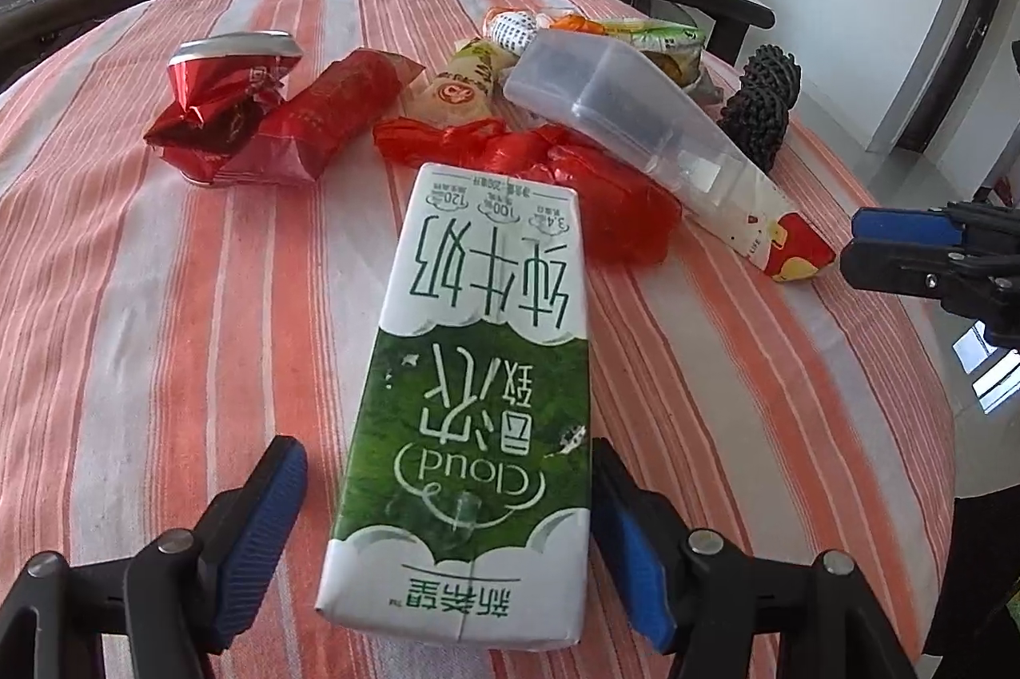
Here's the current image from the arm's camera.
As for the crushed red can at (228, 81) and the green-white milk carton, the farther away is the crushed red can.
Measured point to point, the red plastic bag at (631, 215) and the green-white milk carton at (463, 514) are 0.124 m apart.
The estimated width of the green-white milk carton is 0.045 m.
The camera is separated from the red plastic bag at (631, 215) by 0.162 m.
